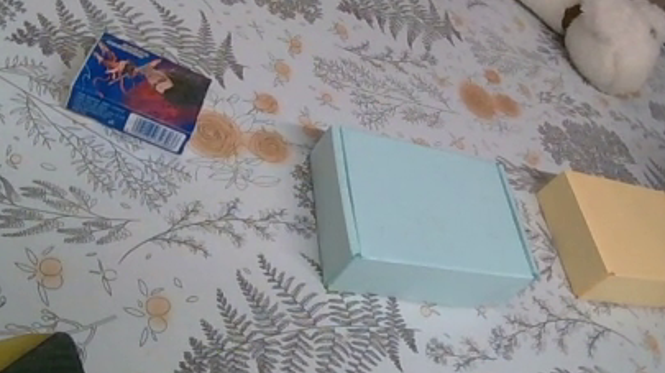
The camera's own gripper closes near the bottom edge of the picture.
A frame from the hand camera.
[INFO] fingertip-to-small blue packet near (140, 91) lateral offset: 14.9cm left
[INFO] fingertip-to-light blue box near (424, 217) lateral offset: 2.7cm right
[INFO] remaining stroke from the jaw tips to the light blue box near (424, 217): 29.2cm
